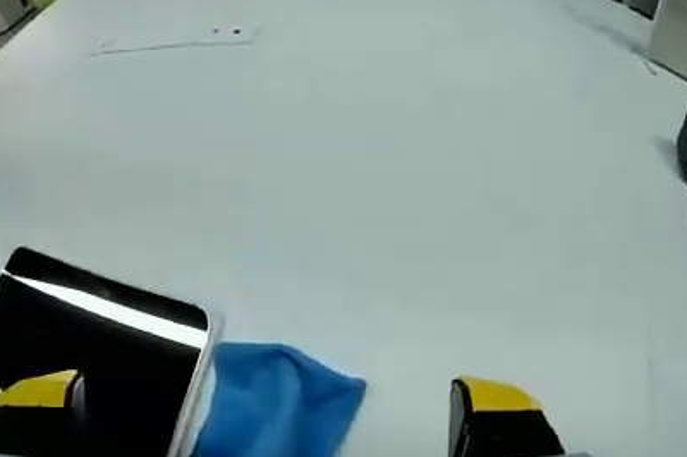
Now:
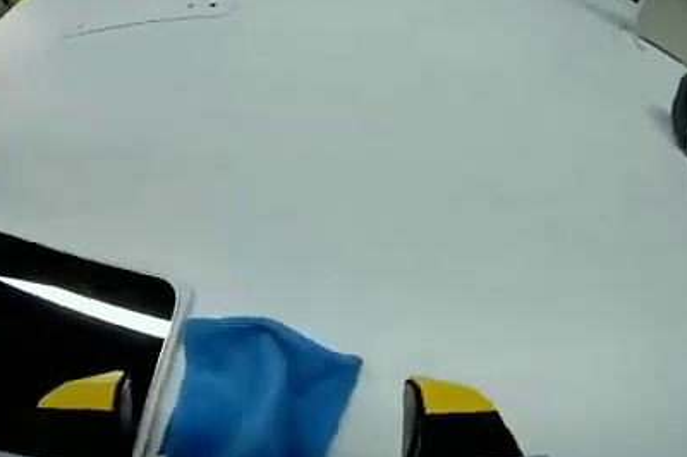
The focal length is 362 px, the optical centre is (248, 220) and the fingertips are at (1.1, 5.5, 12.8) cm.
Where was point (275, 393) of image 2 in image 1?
[291, 408]
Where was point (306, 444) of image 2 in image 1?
[315, 451]
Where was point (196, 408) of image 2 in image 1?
[224, 418]
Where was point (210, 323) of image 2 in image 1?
[238, 347]
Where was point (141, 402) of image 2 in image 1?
[176, 412]
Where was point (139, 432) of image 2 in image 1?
[174, 437]
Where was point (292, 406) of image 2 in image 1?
[305, 419]
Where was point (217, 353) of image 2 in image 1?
[243, 372]
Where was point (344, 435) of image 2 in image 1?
[349, 444]
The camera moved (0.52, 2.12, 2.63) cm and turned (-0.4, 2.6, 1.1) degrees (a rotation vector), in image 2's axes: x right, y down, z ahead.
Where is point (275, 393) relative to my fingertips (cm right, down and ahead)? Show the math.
In image 1: (291, 408)
Lens distortion: too large to triangulate
Depth by eye ~ 15.3 cm
Right of the camera ~ 1.3 cm
Down from the camera ~ 7.9 cm
Offset = (right, down, depth) - fingertips = (1.3, 7.9, 15.3) - (1.1, 5.5, 12.8) = (0.2, 2.4, 2.5) cm
Between the fingers? no
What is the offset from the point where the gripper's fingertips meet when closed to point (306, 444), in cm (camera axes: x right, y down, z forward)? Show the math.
In image 1: (315, 451)
Lens distortion: too large to triangulate
Depth by eye ~ 15.0 cm
Right of the camera ~ 2.8 cm
Down from the camera ~ 10.8 cm
Offset = (right, down, depth) - fingertips = (2.8, 10.8, 15.0) - (1.1, 5.5, 12.8) = (1.7, 5.3, 2.2) cm
Between the fingers? no
